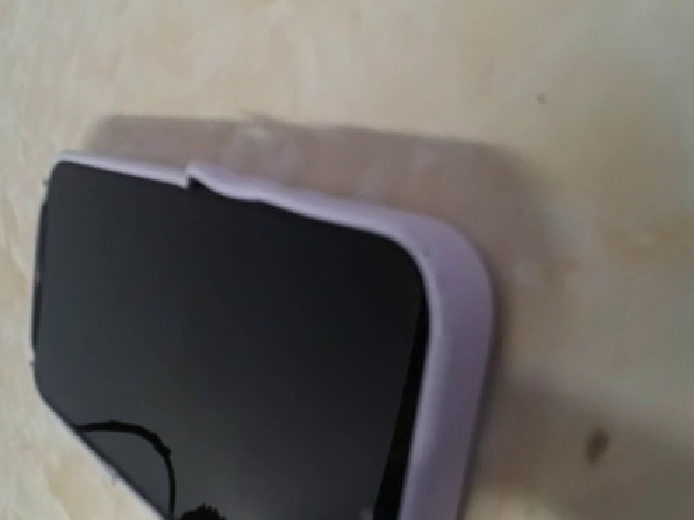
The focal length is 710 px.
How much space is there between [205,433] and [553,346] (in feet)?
0.226

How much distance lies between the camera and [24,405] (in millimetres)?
243

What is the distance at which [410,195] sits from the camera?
0.114 m

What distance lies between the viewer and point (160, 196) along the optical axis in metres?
0.144

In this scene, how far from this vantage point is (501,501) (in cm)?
10.0

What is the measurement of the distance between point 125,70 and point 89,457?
4.47 inches

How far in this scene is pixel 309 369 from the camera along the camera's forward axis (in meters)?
0.110

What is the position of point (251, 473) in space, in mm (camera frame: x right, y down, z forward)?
(-16, 37, 121)

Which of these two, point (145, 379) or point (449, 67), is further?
point (145, 379)

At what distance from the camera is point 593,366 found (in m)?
0.091

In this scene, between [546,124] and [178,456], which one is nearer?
[546,124]

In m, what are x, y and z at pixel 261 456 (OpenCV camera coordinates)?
(-0.014, 0.033, 0.119)

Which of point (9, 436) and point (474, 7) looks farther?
point (9, 436)

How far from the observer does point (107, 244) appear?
0.161m

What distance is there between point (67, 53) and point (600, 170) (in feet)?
0.609

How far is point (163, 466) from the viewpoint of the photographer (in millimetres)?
144

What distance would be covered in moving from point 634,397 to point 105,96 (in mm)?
164

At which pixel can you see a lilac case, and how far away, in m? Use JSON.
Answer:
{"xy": [449, 345], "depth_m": 0.093}
